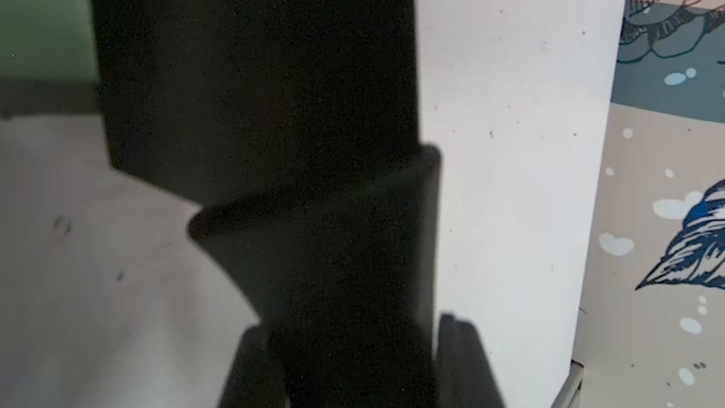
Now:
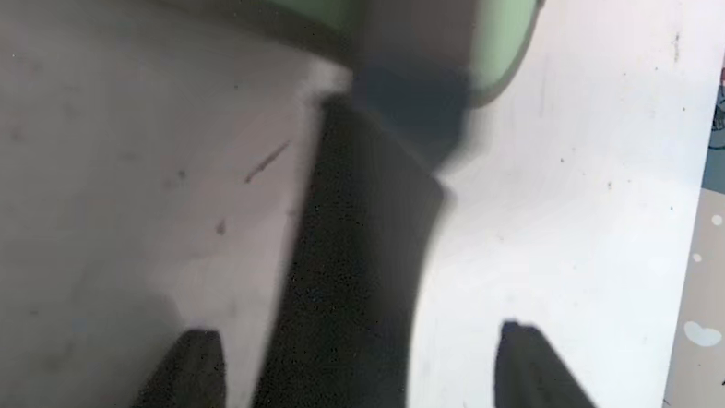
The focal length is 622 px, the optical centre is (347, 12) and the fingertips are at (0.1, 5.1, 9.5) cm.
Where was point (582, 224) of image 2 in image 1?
[459, 180]
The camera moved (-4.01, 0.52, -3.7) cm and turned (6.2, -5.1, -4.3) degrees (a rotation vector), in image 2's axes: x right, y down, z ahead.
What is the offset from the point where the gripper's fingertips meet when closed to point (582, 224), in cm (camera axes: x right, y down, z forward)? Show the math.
Same point in image 1: (459, 180)
Lens distortion: small
With the camera's turn undone = (459, 180) rotated by (-6.2, 5.1, 4.3) degrees = (506, 270)
Parallax in x = 506 - 582 = -76 px
Pixels from centre = 506 - 347 = 159 px
Depth = (focal length * move right - pixels from centre * move ahead) / parallax = (622 * (-4.01) - 159 * (-3.7)) / (-76) = (-2494.22 - (-588.3)) / (-76) = -1905.92 / (-76) = 25.1 cm
Right of the camera ≈ 9.4 cm
Down from the camera ≈ 8.0 cm
Offset = (right, down, depth) - fingertips = (9.4, 8.0, 25.1) - (0.1, 5.1, 9.5) = (9.3, 2.9, 15.6) cm
If I closed now, would that point be between the fingertips? no
